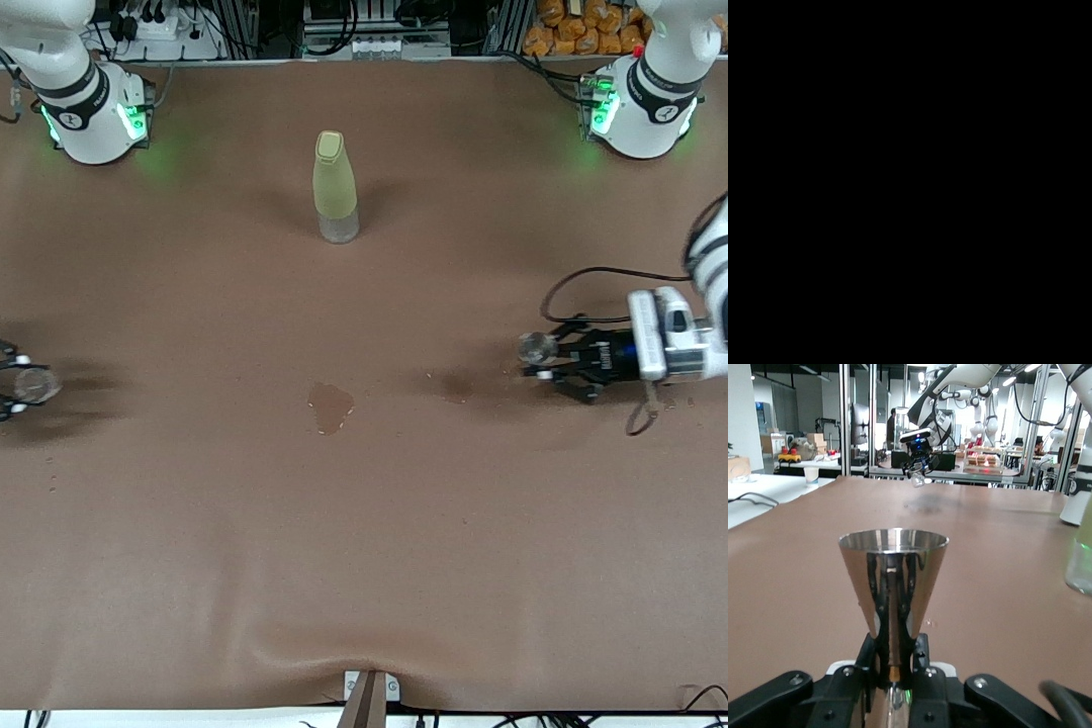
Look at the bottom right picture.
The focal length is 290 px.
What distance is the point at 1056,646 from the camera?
37.6 cm

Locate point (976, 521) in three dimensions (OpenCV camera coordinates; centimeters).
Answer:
(21.0, -7.8, 92.9)

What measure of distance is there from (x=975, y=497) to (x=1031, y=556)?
26.96 inches

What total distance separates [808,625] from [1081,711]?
0.36 meters

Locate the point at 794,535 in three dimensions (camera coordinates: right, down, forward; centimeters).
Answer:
(-28.2, -2.5, 72.0)

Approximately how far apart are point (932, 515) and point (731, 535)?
1.886 ft

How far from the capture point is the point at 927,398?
1.10m

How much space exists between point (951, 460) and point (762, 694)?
7.356 ft

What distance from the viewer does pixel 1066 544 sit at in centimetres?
75.8

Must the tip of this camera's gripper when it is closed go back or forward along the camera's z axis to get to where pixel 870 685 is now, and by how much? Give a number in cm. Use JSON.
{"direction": "back", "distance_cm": 3.4}

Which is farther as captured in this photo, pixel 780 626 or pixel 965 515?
pixel 965 515

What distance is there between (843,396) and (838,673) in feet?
5.28

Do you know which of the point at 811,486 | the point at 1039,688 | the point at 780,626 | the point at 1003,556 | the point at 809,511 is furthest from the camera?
the point at 811,486

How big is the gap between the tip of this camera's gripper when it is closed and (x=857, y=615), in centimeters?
26.8

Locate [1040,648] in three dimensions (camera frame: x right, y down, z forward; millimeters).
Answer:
(167, 132, 372)

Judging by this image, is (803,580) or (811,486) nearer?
(803,580)

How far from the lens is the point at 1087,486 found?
0.89 m

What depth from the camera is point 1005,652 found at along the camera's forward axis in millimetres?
364

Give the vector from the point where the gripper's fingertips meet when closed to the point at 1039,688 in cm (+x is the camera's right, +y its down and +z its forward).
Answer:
(14.7, 9.0, 14.6)

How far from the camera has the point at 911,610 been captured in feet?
0.37

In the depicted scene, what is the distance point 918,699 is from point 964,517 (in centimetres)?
89.6

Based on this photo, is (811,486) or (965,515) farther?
(811,486)

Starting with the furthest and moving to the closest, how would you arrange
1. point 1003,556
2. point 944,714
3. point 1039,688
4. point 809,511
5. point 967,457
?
point 967,457
point 809,511
point 1003,556
point 1039,688
point 944,714

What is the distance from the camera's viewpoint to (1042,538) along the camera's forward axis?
796mm

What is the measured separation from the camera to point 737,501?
3.390 feet

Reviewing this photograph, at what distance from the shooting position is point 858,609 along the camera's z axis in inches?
17.16

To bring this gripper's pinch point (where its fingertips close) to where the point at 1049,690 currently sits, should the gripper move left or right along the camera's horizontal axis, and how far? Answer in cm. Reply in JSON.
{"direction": "right", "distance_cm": 7.2}
